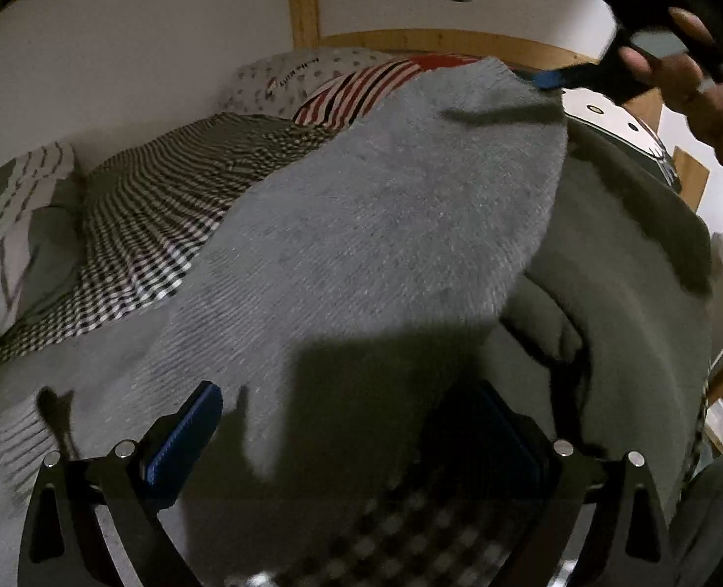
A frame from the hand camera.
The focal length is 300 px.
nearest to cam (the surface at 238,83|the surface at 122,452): The surface at 122,452.
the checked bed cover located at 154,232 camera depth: 277 mm.
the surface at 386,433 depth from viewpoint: 98 mm.
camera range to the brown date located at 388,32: Not in this picture.
